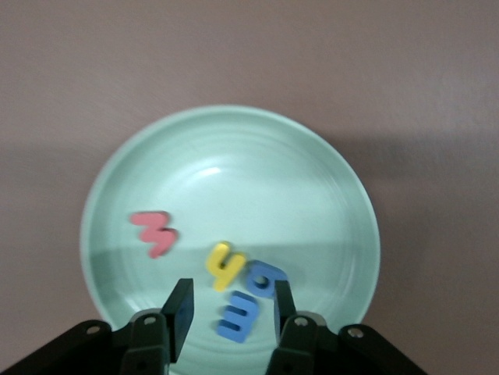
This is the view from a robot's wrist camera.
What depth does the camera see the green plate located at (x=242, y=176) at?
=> 8.4 inches
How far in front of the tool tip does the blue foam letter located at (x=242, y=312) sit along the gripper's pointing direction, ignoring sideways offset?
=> 2.5 inches
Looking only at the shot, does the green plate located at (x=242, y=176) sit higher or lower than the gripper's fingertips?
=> Higher
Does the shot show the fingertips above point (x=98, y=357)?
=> Yes
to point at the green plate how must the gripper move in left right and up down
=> Right 0.1 inches, up 2.7 inches
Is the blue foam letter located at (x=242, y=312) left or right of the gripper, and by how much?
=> Right 0.1 inches
